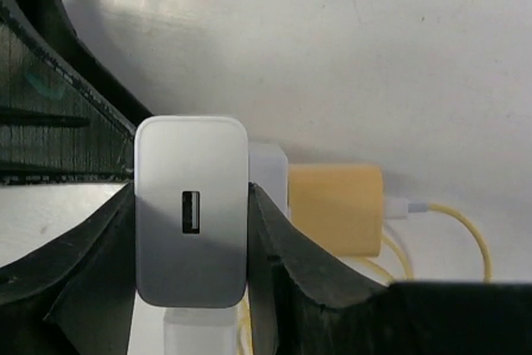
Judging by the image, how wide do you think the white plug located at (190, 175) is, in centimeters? 3 centimeters
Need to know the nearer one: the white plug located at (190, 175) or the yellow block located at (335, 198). The white plug
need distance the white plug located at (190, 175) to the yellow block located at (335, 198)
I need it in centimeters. 13 centimeters
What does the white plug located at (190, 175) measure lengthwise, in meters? 0.05 meters
